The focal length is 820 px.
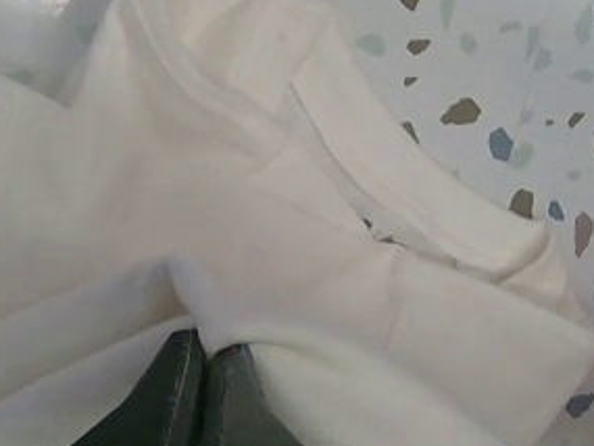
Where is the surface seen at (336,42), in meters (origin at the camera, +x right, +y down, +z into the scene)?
(0.014, -0.067, 0.305)

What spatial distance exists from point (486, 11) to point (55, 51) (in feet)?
0.574

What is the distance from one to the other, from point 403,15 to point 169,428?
250 mm

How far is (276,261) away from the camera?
31.2 cm

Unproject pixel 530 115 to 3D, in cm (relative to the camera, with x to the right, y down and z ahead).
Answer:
(10.0, -4.6, 35.6)

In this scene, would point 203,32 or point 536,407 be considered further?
point 536,407

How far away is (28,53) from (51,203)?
4.9 cm

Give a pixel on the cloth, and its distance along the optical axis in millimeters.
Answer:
[180,192], 290 millimeters

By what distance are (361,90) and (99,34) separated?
0.104 metres

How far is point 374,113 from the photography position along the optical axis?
0.319m

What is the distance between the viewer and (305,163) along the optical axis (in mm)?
311

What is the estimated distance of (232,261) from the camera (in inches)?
11.97

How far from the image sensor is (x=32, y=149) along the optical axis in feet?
0.855

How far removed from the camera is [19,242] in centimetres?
26.3

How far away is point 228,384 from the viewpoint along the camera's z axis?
0.114m

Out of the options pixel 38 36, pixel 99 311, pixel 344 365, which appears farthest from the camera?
pixel 38 36

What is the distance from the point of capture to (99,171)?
0.892 ft

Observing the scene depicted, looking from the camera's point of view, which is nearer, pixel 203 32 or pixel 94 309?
pixel 94 309
